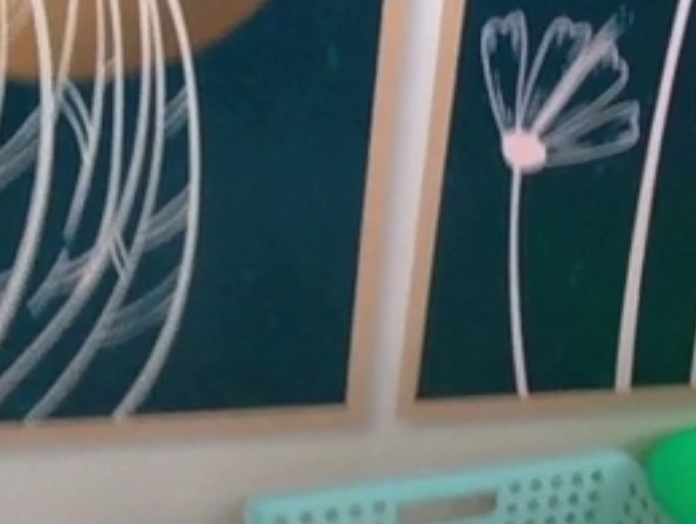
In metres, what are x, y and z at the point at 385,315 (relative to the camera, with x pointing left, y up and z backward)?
(-0.023, -0.032, -0.626)

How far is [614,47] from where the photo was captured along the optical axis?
1.918ft

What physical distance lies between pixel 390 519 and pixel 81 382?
19.3 centimetres

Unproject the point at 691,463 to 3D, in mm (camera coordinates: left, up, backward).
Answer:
(-224, -131, -666)

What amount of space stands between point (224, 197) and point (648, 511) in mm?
320

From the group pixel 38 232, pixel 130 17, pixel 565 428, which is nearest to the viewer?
pixel 130 17

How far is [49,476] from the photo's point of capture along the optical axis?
2.036 feet

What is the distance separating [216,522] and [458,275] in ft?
0.70

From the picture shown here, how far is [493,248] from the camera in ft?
2.04

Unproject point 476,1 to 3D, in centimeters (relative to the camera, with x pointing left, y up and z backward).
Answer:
(-6.8, 13.6, -55.8)

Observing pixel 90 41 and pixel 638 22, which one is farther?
pixel 638 22

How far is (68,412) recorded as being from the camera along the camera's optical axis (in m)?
0.61

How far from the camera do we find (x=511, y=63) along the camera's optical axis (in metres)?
0.58

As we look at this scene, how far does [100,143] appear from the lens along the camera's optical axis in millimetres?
549

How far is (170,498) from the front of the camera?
2.114 ft

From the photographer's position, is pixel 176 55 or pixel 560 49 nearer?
pixel 176 55

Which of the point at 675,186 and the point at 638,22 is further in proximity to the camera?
the point at 675,186

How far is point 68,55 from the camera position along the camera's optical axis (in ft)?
1.74

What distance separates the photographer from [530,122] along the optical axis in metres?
0.59

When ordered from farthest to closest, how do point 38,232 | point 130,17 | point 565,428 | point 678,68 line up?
point 565,428 > point 678,68 > point 38,232 > point 130,17

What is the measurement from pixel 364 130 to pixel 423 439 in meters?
0.21

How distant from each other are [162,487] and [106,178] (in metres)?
0.19

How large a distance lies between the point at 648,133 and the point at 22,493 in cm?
41.5
